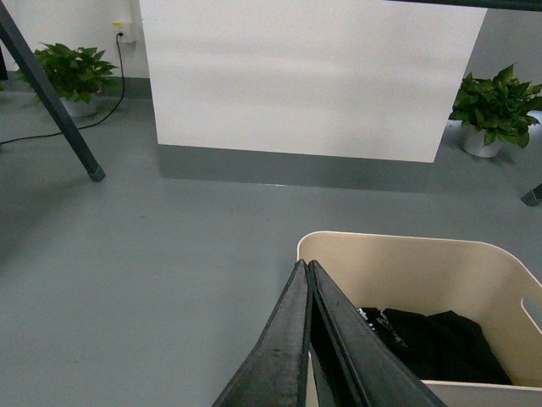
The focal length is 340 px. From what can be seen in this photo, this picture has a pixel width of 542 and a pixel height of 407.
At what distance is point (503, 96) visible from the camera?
1.354 metres

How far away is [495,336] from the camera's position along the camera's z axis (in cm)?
57.6

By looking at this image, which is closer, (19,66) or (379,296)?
(379,296)

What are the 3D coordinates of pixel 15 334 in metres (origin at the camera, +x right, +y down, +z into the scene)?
(-0.492, 0.243, 0.646)

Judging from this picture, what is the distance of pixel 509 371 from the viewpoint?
0.542 metres

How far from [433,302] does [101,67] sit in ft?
5.180

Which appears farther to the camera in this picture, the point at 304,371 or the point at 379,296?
the point at 379,296

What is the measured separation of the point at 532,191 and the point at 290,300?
1439 millimetres

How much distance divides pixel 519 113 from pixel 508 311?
3.820 feet

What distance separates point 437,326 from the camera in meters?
0.618

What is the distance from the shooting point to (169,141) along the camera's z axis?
3.481 feet

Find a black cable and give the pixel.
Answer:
(47, 136)

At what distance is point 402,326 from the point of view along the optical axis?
0.632 meters

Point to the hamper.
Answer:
(407,272)

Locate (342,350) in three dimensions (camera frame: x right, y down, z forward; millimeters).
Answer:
(14, 28, 66)

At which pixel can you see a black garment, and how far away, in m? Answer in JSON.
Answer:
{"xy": [437, 344], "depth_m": 0.603}

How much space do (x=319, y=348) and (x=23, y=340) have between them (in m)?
0.770

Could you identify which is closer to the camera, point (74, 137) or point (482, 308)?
point (482, 308)

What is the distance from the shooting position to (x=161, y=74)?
0.944 m

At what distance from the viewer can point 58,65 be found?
1397 millimetres
